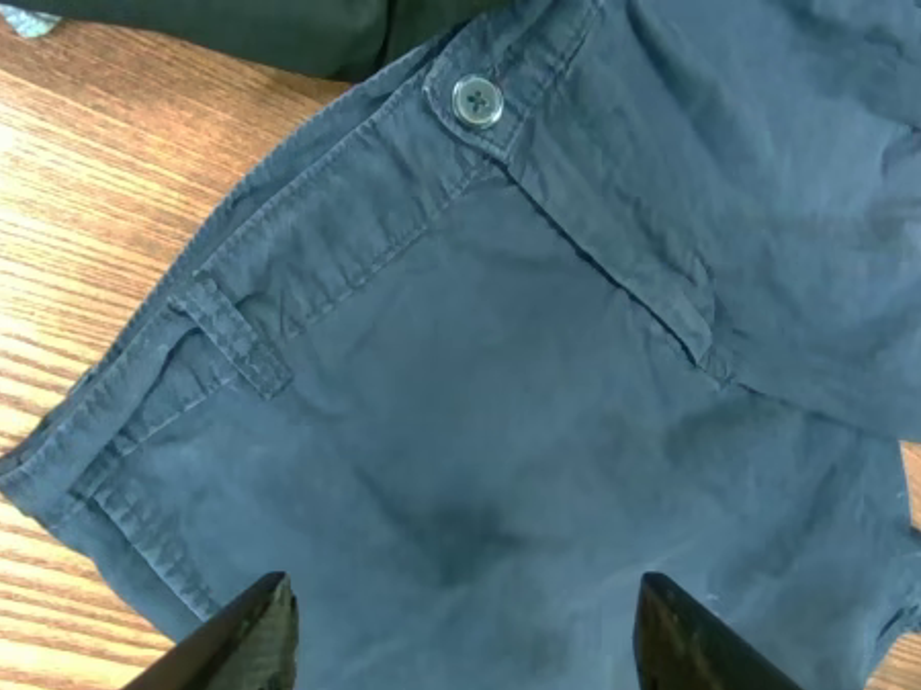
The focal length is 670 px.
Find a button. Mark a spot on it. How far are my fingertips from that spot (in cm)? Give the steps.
Where the fingertips would meet: pixel (465, 605), depth ≈ 9.5 cm
Button: pixel (477, 95), depth ≈ 22.1 cm
Ahead = object depth − fingertip depth = 22.1 − 9.5 = 12.6 cm
Right of the fingertips ≈ 0.3 cm
Down from the fingertips ≈ -12.5 cm
Distance = √(ahead² + right² + down²) = √(12.6² + 0.3² + (-12.5)²) = 17.8 cm
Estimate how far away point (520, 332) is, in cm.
24.7
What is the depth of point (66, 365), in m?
0.190
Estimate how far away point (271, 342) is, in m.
0.205
